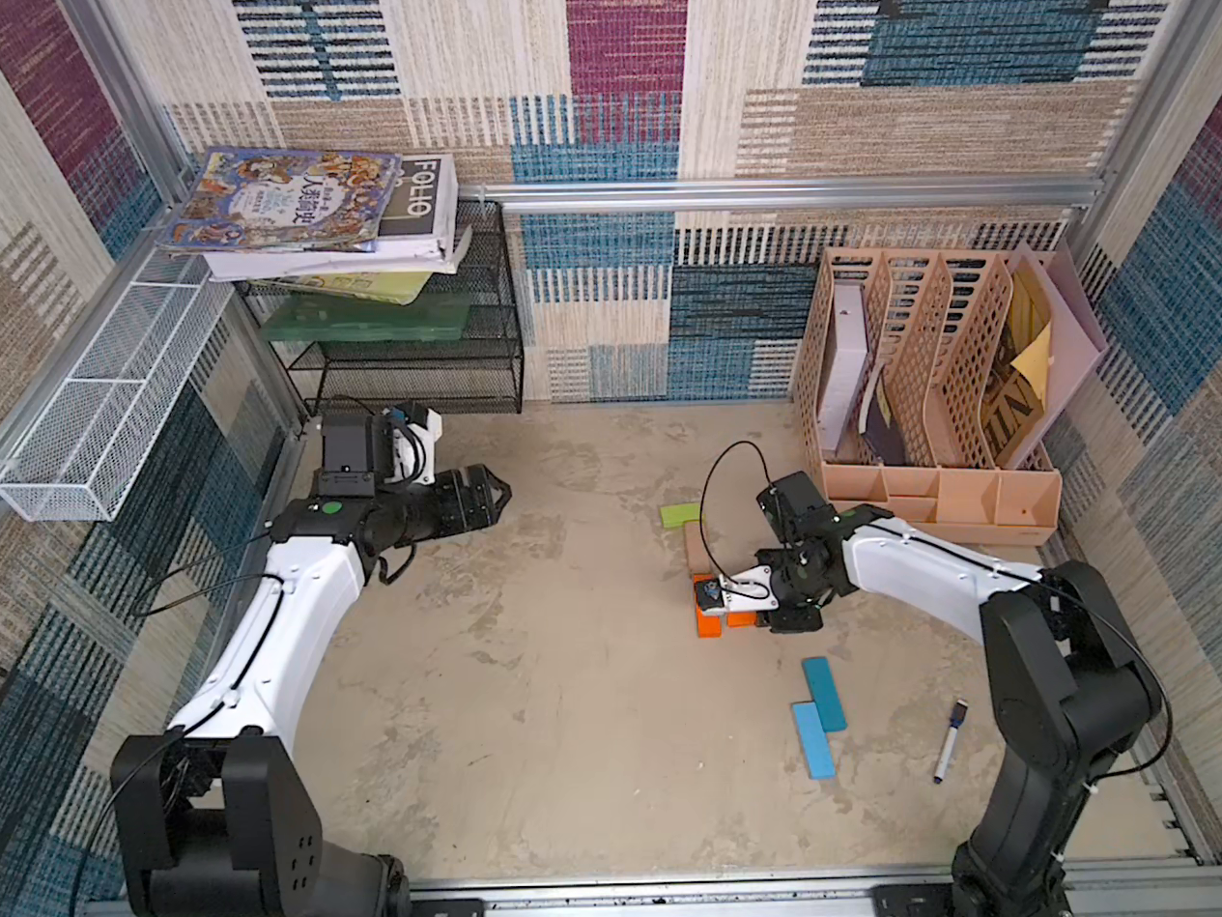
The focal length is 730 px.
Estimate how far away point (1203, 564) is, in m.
0.835
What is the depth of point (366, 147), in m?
0.911
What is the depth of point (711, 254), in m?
1.061
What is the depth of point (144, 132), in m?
0.862
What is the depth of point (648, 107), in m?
0.883
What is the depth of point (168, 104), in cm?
86.8
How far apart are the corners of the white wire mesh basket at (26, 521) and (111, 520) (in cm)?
7.4
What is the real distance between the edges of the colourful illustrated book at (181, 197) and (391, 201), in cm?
23.7
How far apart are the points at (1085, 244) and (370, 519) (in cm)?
100.2
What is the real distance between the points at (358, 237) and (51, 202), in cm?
30.6
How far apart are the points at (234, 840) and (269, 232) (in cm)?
61.9
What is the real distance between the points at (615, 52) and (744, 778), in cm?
85.0
